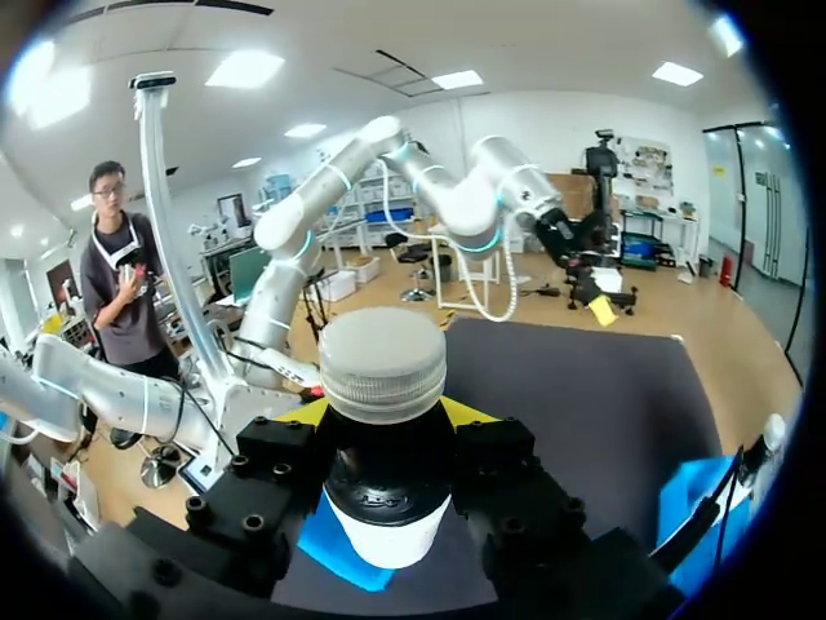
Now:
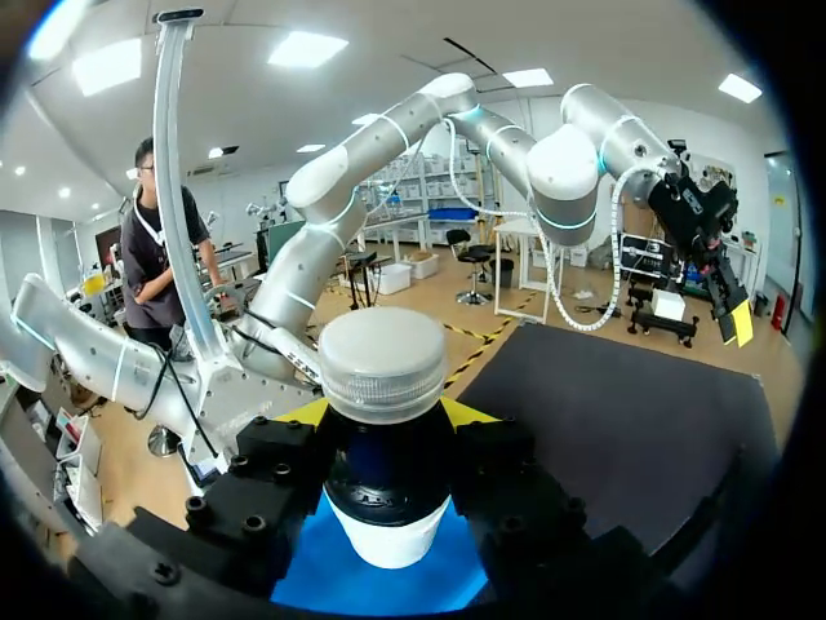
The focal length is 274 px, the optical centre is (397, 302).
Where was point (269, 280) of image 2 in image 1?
[251, 310]
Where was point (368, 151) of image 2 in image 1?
[318, 198]
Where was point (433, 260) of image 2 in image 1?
[374, 263]
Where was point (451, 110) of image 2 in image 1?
[383, 151]
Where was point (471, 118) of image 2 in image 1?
[401, 156]
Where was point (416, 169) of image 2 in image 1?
hidden
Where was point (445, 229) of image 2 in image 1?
[383, 232]
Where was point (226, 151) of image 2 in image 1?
[167, 174]
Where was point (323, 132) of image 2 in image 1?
[260, 146]
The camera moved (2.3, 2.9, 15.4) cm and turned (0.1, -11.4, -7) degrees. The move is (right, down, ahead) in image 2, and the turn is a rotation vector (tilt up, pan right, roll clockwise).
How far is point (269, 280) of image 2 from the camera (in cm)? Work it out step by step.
Match in image 1: (251, 310)
Lens distortion: too large to triangulate
Depth ≈ 46.9 cm
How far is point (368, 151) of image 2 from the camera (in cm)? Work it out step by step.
Match in image 1: (318, 198)
Lens distortion: too large to triangulate
Depth ≈ 46.3 cm
